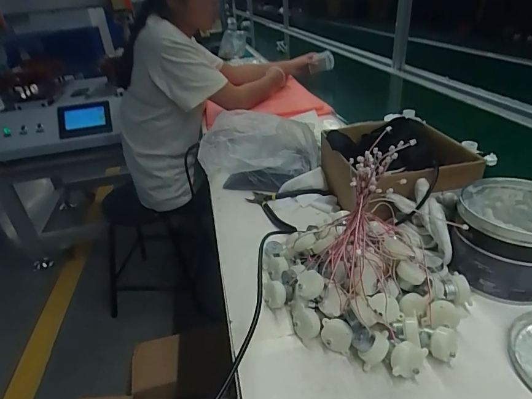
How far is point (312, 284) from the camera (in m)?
0.416
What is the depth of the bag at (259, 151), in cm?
73.2
